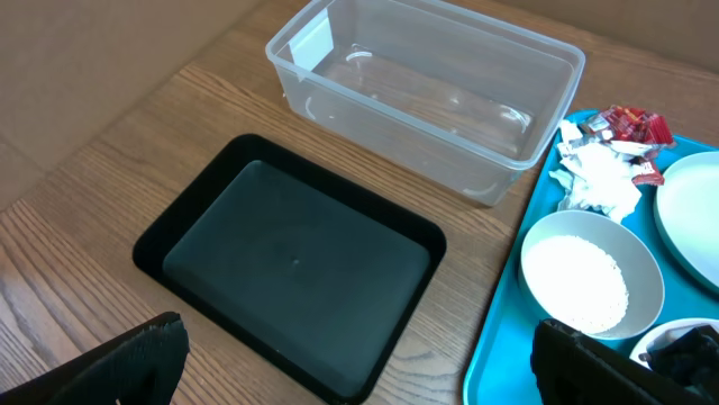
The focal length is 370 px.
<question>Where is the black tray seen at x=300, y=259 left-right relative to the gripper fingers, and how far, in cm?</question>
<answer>left 6.5</answer>
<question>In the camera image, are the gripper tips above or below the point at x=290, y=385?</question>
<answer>Above</answer>
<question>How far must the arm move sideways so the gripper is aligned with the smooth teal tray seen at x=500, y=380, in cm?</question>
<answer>right 12.6</answer>
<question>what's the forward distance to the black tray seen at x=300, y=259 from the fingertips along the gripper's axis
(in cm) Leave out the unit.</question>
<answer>25.3</answer>
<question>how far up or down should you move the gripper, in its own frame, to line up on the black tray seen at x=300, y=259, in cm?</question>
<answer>down 15.3</answer>
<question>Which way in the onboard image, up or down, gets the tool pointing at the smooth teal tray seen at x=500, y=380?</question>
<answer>down</answer>
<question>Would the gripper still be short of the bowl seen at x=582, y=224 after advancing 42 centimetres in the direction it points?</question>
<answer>No</answer>
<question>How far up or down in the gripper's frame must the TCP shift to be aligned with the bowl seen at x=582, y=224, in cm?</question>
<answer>down 10.5</answer>
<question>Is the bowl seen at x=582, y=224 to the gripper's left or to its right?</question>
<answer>right</answer>
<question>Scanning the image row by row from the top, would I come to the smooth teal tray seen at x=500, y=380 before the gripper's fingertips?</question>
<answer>No</answer>
